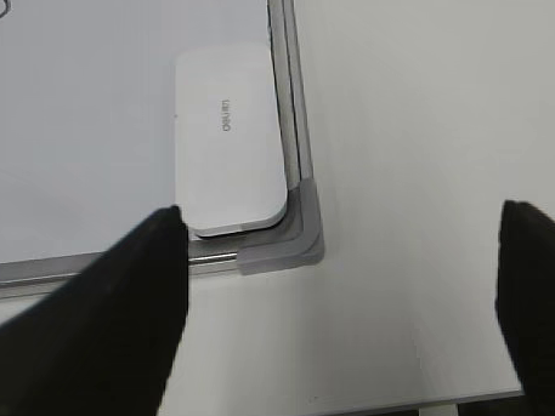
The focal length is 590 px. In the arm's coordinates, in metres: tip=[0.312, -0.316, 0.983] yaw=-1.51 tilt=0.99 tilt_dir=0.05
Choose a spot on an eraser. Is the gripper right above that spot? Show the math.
Eraser: at (228, 142)
Where the gripper would land: (330, 399)
Error right in the image ≈ -0.061 m
Error up in the image ≈ 0.141 m
Image right, in the arm's axes = (cos(yaw), sin(yaw)) = (cos(-1.51), sin(-1.51)) = (0.061, -0.998)
Image up, in the arm's axes = (-sin(yaw), cos(yaw)) = (0.998, 0.061)
Move = error right * image right + error up * image up = -0.061 * (0.061, -0.998) + 0.141 * (0.998, 0.061) = (0.137, 0.069) m
Target = tip + move = (0.312, -0.316) + (0.137, 0.069) = (0.449, -0.247) m
Distance to move = sqrt(0.137^2 + 0.069^2) = 0.153 m
Lined up (within 0.02 m)? 0.153 >= 0.02, so no
